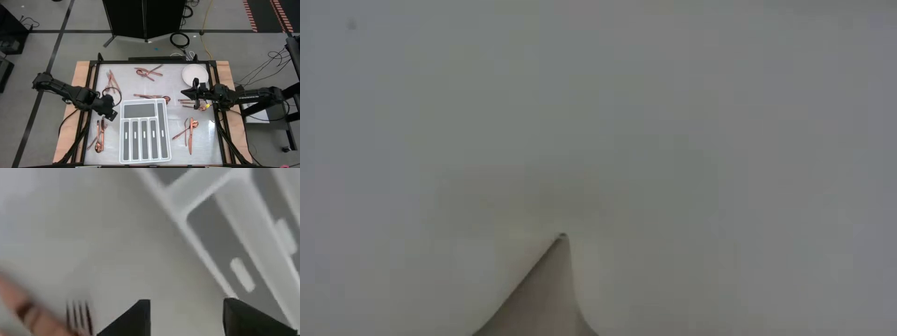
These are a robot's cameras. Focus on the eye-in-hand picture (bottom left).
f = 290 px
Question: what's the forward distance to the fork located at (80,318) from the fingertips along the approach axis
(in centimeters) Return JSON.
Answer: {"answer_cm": 12}

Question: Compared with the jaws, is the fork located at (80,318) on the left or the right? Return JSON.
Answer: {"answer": "left"}

